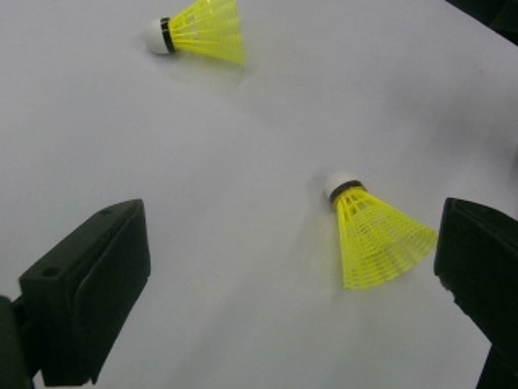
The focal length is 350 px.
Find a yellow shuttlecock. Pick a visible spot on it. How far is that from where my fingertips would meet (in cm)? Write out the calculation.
Where the fingertips would meet: pixel (289, 214), depth ≈ 11.2 cm
Yellow shuttlecock: pixel (201, 31), depth ≈ 27.7 cm
Ahead = object depth − fingertip depth = 27.7 − 11.2 = 16.5 cm
Right of the fingertips ≈ -5.4 cm
Down from the fingertips ≈ -13.5 cm
Straight-line distance = √(ahead² + right² + down²) = √(16.5² + (-5.4)² + (-13.5)²) = 22.0 cm
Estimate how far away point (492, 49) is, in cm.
40.0
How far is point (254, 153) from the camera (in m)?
0.27
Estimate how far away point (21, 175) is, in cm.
22.6
